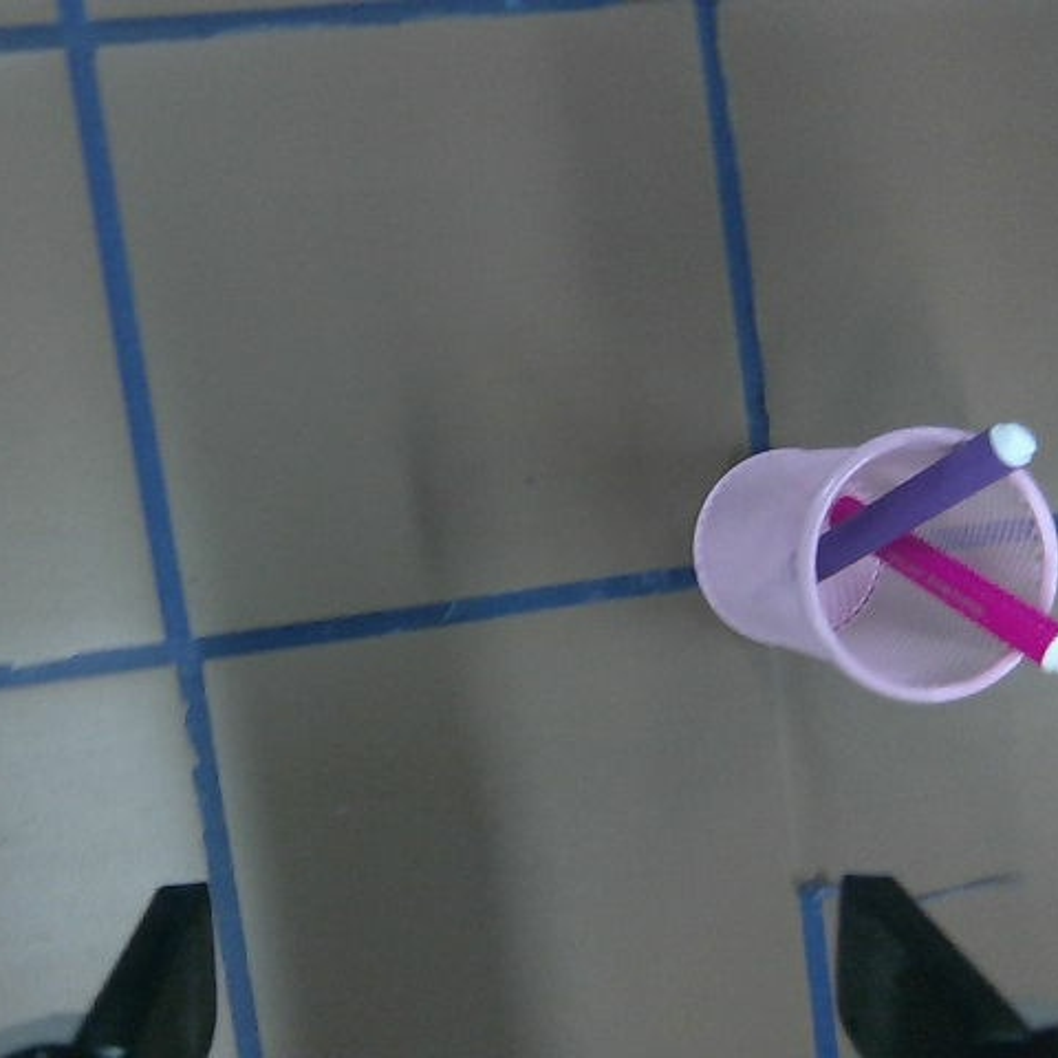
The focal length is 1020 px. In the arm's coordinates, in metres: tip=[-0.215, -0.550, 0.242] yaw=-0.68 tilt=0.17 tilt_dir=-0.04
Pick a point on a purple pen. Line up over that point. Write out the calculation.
Purple pen: at (999, 450)
Going straight down, the gripper lands at: (390, 672)
Error right in the image: about 0.179 m
Error up in the image: about 0.078 m
Image right, in the arm's axes = (cos(yaw), sin(yaw)) = (cos(-0.68), sin(-0.68)) = (0.778, -0.629)
Image up, in the arm's axes = (-sin(yaw), cos(yaw)) = (0.629, 0.778)
Move = error right * image right + error up * image up = 0.179 * (0.778, -0.629) + 0.078 * (0.629, 0.778) = (0.188, -0.052) m
New position = tip + move = (-0.215, -0.550) + (0.188, -0.052) = (-0.027, -0.602) m
Length of the move = sqrt(0.188^2 + (-0.052)^2) = 0.195 m
Lined up before moving (within 0.02 m)? 0.195 >= 0.02, so no
